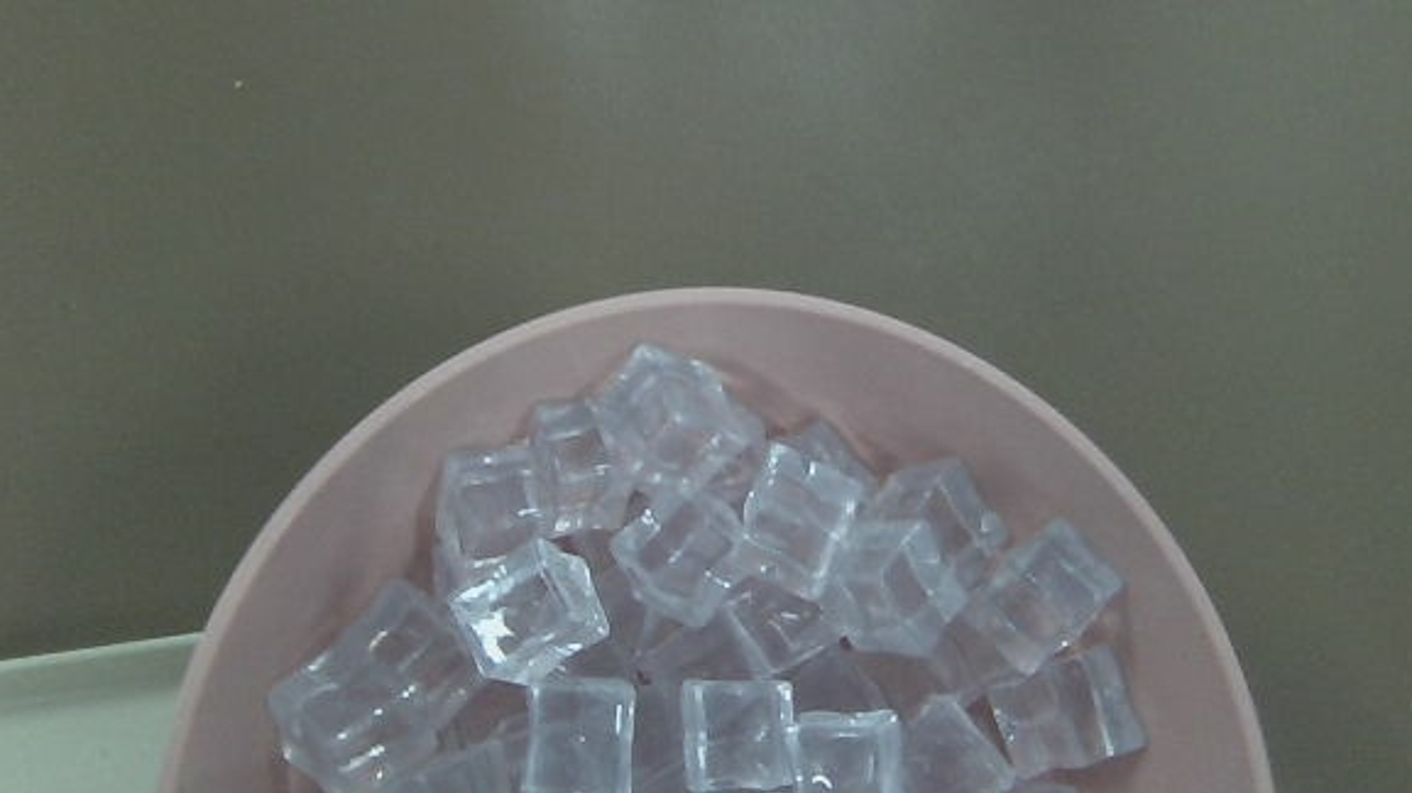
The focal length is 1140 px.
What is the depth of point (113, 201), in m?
0.33
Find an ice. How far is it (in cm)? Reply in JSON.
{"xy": [735, 720], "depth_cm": 23.9}
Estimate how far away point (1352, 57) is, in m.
0.40
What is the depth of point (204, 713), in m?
0.20
